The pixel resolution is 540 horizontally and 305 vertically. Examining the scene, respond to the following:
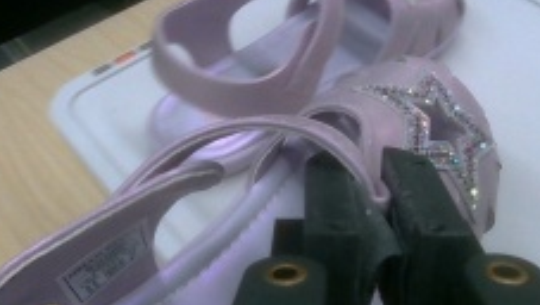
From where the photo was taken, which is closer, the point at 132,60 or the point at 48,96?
the point at 132,60

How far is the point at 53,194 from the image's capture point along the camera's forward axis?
43.4 cm

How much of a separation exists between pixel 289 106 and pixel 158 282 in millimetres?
81

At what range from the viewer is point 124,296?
0.14 m

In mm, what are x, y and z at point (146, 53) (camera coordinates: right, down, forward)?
(-65, -52, 281)

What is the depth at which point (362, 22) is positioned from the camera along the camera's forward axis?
0.863 feet

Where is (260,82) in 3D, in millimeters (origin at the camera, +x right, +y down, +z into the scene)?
(-3, -25, 189)

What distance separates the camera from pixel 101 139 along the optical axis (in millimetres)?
245

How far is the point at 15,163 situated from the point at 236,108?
33.4 centimetres

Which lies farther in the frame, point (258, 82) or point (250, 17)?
point (250, 17)

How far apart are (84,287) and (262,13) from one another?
205 millimetres

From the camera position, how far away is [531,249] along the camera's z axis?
7.76 inches

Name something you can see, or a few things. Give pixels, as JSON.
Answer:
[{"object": "held sandal", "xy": [434, 125]}]

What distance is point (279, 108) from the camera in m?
0.19

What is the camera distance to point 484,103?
24.7 centimetres

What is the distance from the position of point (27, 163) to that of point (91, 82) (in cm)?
22.2

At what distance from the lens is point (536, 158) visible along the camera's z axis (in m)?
0.23

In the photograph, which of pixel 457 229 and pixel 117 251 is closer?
pixel 457 229
